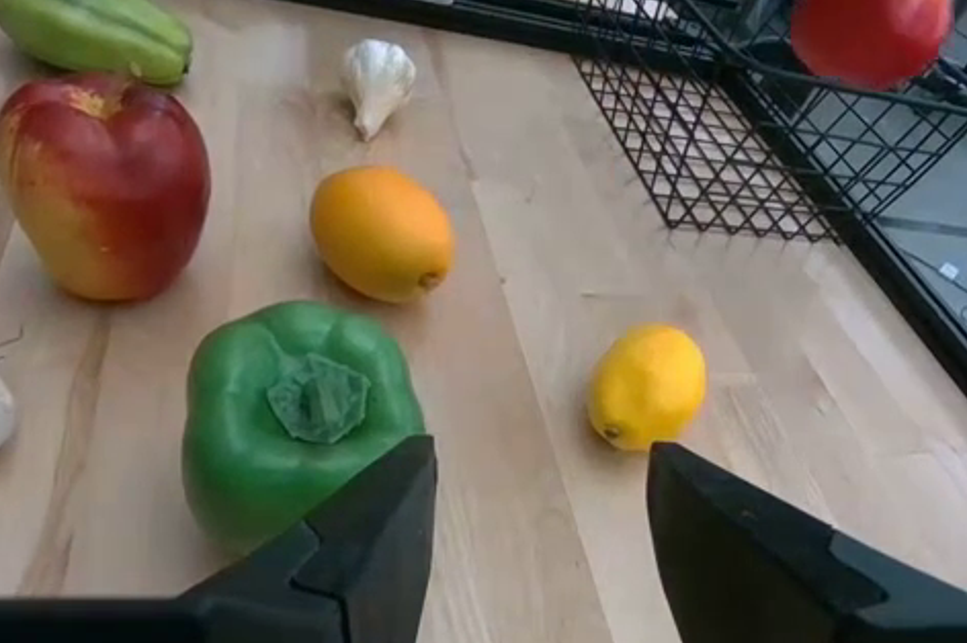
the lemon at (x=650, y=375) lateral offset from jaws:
Right 62 millimeters
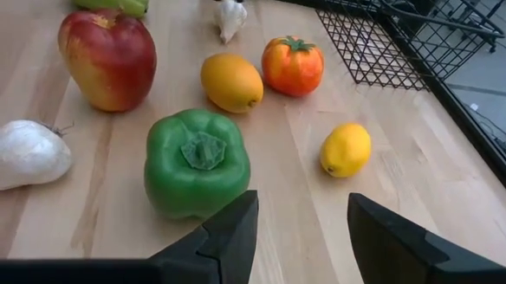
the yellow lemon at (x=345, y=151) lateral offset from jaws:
Right 56 millimeters
